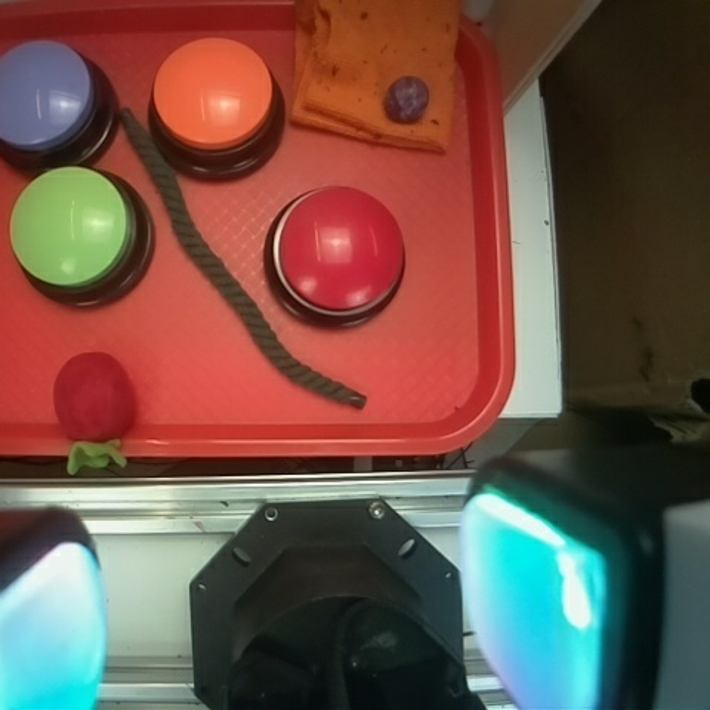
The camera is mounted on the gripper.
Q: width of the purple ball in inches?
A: about 1.0 inches
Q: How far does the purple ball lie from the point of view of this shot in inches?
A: about 11.4 inches
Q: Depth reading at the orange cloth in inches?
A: about 11.8 inches
